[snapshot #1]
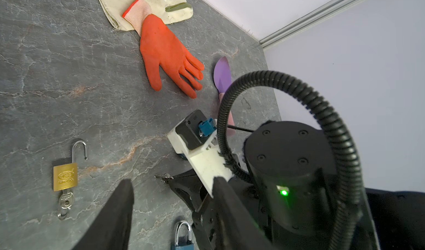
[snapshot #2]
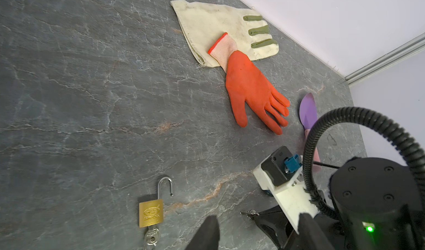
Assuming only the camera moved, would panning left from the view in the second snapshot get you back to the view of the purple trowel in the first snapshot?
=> no
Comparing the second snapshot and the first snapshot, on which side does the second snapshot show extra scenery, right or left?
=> left
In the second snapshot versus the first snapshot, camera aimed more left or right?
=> left
